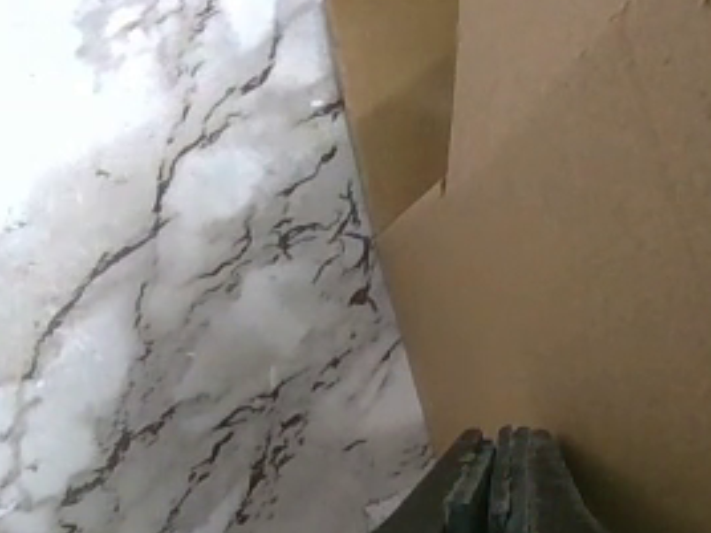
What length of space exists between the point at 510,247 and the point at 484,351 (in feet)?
0.07

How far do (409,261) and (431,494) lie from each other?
92 millimetres

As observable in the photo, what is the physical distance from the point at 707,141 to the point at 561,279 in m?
0.04

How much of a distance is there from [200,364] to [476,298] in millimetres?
54

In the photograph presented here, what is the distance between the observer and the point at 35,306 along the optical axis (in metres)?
0.19

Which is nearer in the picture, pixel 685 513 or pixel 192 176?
pixel 685 513

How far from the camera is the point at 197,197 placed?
8.06 inches

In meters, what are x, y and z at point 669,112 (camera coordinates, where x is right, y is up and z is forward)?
(0.037, 0.018, 0.119)

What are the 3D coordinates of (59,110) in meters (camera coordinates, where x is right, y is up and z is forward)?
(-0.052, 0.028, 0.199)

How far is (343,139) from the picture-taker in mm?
219

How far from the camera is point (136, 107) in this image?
0.672ft

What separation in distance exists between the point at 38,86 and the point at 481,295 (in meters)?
0.09

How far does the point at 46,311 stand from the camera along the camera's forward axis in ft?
0.62

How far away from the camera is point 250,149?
0.692 ft

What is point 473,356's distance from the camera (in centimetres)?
18.1

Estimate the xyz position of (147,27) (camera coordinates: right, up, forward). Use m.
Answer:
(-0.038, 0.045, 0.209)

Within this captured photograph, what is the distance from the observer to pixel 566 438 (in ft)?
0.49

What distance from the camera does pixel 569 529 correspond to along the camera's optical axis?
0.326 ft

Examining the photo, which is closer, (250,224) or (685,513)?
(685,513)

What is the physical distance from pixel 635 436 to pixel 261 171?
0.340 feet
